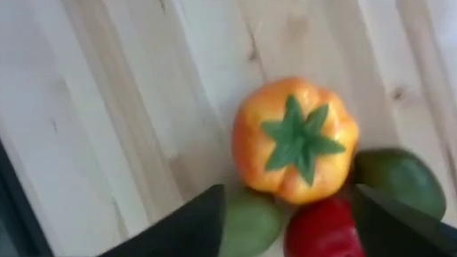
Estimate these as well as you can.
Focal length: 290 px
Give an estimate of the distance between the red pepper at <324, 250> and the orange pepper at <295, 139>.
I get 2.8 inches.
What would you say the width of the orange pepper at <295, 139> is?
Close to 2.9 inches.
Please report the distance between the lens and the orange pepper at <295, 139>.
Somewhere near 6.4 inches.
